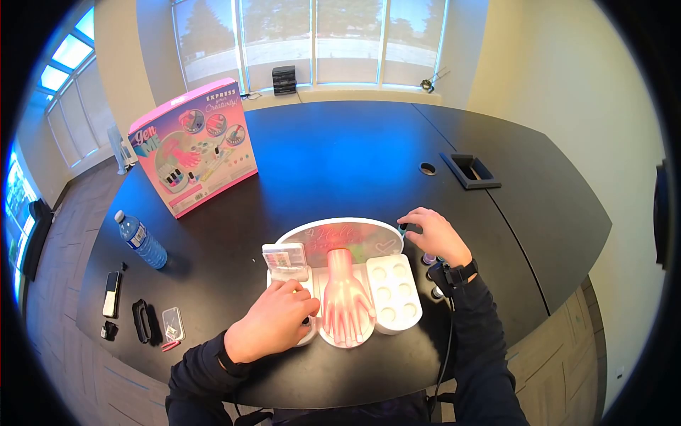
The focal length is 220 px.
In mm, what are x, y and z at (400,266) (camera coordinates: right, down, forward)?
(125, 105, 422)

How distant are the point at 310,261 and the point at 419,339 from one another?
0.278 meters

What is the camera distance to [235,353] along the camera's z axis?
0.682 ft

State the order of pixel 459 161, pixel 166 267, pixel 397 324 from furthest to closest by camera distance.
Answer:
pixel 459 161 > pixel 166 267 > pixel 397 324

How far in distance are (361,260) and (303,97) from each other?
231.9 centimetres

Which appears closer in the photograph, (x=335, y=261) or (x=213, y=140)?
(x=335, y=261)

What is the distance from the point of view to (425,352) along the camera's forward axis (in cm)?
34.2

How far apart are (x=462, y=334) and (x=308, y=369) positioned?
293 millimetres

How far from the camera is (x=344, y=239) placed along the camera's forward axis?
36.3 cm

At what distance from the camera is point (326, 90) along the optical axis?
229.6 cm

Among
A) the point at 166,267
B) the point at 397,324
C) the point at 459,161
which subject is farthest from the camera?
the point at 459,161

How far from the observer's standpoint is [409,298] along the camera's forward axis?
0.380 m

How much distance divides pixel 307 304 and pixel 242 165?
1.560 feet

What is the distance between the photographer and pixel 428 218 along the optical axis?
1.279 ft

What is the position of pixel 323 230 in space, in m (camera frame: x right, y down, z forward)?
(-0.024, 0.025, 0.341)

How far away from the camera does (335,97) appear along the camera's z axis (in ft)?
7.442

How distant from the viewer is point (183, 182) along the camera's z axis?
482mm

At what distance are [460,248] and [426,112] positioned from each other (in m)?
0.982

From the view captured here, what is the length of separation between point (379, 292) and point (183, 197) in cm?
56.4

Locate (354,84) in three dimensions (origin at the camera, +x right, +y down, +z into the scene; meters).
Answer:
(0.196, -1.617, 2.383)

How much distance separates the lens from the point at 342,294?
359mm
